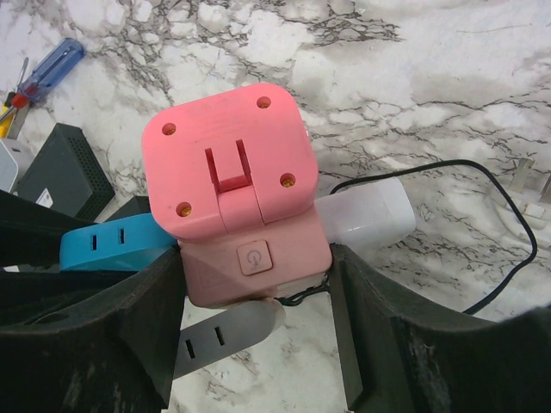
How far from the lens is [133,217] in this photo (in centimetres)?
14.6

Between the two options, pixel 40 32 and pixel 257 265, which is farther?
pixel 40 32

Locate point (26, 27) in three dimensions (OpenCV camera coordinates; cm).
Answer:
(-32.7, -23.5, 43.3)

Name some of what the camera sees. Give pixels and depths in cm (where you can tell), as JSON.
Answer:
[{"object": "socket", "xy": [228, 146], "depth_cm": 12.9}, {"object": "black cord", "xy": [535, 249]}, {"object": "white plug", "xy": [366, 217], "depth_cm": 14.8}]

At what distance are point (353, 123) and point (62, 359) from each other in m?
0.22

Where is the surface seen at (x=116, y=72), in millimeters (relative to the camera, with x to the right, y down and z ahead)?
(-170, -143, 352)

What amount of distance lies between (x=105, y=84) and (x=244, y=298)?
0.33 meters

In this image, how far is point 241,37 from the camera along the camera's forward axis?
0.28 m

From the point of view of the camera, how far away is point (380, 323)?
0.08 metres

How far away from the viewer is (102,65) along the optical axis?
36.2cm

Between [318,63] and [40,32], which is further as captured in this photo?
[40,32]

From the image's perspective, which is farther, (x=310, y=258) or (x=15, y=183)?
(x=15, y=183)

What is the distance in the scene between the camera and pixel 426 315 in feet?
0.24

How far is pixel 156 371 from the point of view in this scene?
10.1cm

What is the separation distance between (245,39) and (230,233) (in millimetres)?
213

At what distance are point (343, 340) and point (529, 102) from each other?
17.4 cm

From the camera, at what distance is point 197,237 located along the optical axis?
12.5 centimetres

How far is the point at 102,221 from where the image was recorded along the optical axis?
35.7cm
